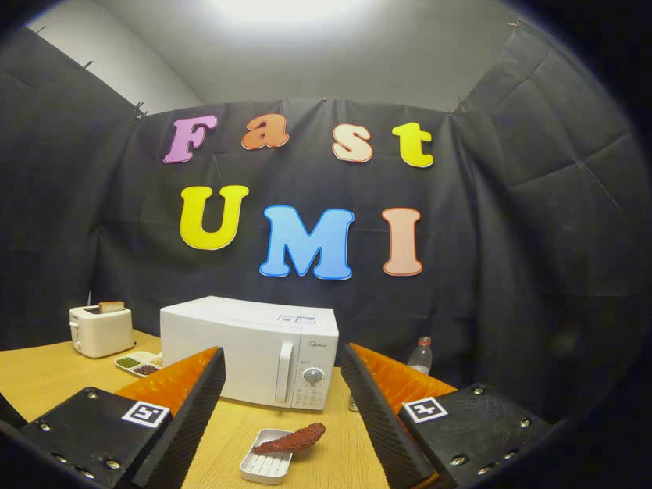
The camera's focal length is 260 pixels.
Operator: What's the camera depth reading for the food seen at 291,439? Answer in cm. Leave out the unit.
Robot: 26.0
Operator: Less than 21cm from the camera: is that where the door handle seen at 285,371 is? Answer yes or no.
Robot: No
Operator: Compute the depth of the bottle seen at 419,357 in camera coordinates. Answer in cm. Leave out the unit.
Robot: 46.4
Operator: How far do you reckon the spot at pixel 205,62 is from the bottle seen at 419,357? Answer in cm. Leave out the unit.
Robot: 270.6
Operator: What distance is the microwave seen at 251,351 from the camera at? Answer in cm. Leave out the unit.
Robot: 42.7
Operator: What's the range from the camera to the compartment dish seen at 139,362? Answer in cm. Leave out the unit.
Robot: 47.6
Operator: The spot at pixel 196,129 — depth? Answer in cm. Leave out the unit.
Robot: 100.0
